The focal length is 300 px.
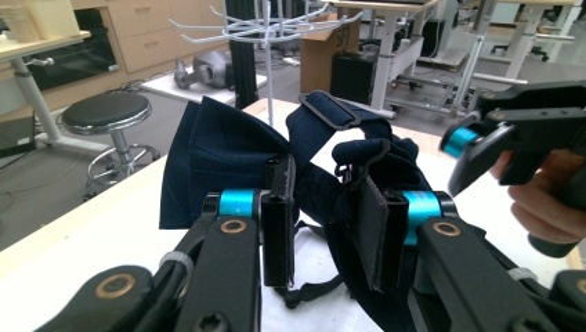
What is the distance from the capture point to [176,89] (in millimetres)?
2463

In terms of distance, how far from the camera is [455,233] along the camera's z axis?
6.4cm

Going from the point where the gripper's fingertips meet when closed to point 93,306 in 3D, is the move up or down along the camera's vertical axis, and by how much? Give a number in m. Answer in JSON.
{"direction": "down", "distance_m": 0.016}

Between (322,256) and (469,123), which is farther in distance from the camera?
(322,256)

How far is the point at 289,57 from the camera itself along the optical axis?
3211 millimetres

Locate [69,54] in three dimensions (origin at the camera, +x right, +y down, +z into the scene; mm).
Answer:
(-1640, -816, 2183)

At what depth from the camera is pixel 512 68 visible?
2.78 m

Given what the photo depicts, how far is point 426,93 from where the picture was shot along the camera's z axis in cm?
245.9

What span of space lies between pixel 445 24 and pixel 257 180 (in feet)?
11.92

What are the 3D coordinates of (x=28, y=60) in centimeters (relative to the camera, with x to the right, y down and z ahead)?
(-140.1, -55.8, 157.6)

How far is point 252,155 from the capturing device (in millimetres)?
93

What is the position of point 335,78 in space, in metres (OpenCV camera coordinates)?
(0.309, -0.647, 2.216)

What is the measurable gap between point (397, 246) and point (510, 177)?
14.5 cm

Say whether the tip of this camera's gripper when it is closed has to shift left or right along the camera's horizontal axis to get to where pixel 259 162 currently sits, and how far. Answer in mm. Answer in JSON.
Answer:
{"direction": "left", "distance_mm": 20}

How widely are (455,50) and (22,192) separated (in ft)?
12.67

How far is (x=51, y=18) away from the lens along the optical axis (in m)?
1.21

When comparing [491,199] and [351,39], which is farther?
[351,39]

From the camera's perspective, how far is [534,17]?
8.393 feet

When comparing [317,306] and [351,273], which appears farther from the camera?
[317,306]

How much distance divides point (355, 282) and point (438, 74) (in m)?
3.12

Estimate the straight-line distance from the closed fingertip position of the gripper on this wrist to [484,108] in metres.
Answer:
0.12

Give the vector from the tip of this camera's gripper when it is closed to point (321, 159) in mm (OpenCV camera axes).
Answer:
(37, -17, 384)

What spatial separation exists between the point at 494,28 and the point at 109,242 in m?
4.99

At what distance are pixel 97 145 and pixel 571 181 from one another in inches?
75.49

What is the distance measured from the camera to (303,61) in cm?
225.0

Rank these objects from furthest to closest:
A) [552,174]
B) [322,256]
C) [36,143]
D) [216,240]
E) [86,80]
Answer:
[86,80]
[36,143]
[322,256]
[552,174]
[216,240]

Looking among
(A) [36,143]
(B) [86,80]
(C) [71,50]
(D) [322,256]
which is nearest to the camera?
(D) [322,256]
